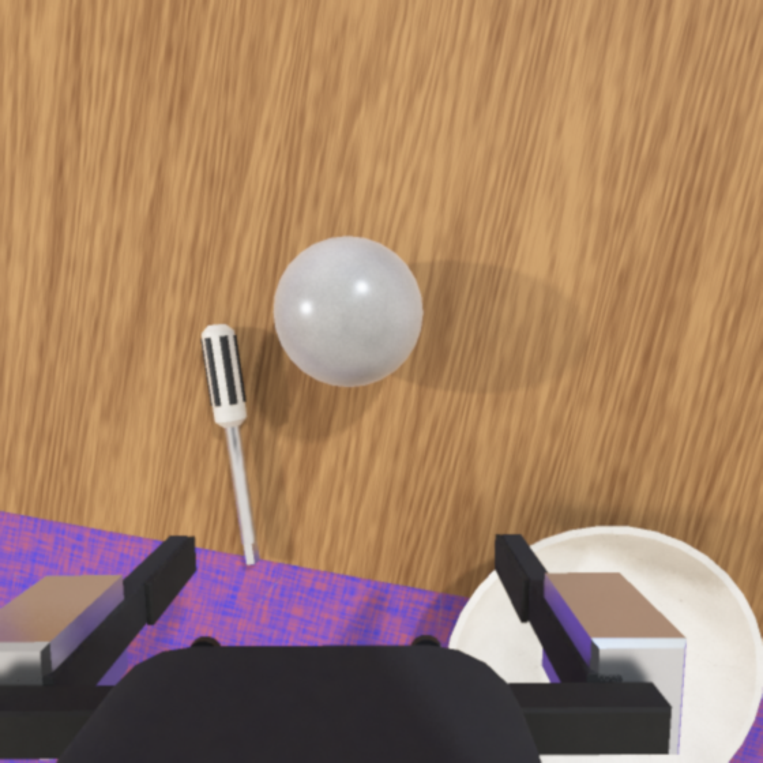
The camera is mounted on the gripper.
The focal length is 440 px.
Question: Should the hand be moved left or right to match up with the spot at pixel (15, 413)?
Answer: From what I can see, left.

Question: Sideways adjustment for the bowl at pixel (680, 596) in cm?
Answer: I'd say 14.4 centimeters to the right.

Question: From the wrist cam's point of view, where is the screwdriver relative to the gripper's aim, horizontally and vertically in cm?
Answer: Jog 5.4 centimeters to the left and 2.7 centimeters up.

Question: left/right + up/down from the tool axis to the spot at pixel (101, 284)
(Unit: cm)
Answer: Go 11.5 centimeters to the left and 8.5 centimeters up.

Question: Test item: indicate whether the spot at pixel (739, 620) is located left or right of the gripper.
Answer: Right for the spot at pixel (739, 620).

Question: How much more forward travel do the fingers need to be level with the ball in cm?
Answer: Around 2.3 centimeters to go.

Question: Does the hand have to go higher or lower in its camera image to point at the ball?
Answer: The gripper should go up.

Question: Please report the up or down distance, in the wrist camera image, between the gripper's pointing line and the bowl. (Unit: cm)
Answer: Approximately 5.3 centimeters down.

